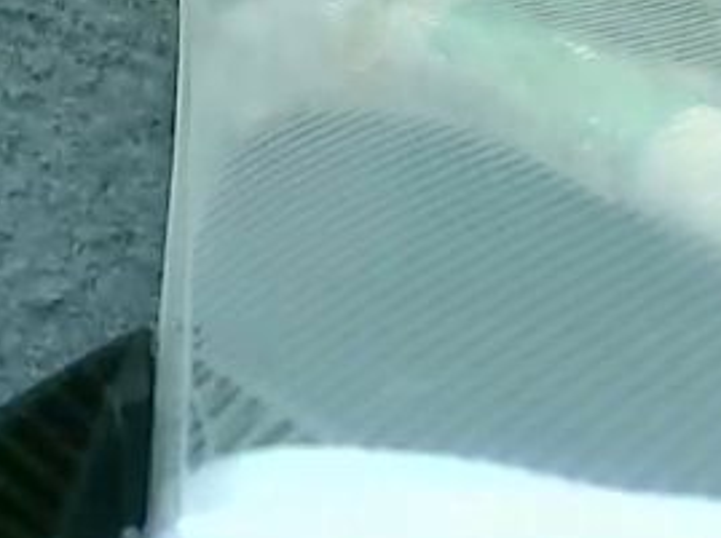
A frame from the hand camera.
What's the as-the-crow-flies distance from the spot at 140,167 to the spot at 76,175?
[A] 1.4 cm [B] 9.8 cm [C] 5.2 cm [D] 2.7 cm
A

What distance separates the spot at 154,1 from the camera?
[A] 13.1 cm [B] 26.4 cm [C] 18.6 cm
B

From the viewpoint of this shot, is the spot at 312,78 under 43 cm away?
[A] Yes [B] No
A

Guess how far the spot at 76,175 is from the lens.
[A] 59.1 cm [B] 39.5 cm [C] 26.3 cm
C

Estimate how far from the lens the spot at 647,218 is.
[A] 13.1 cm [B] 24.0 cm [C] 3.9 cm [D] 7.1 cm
B

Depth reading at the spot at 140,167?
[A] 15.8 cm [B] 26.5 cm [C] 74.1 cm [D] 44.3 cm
B

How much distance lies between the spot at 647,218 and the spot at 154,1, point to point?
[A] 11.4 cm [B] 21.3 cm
A

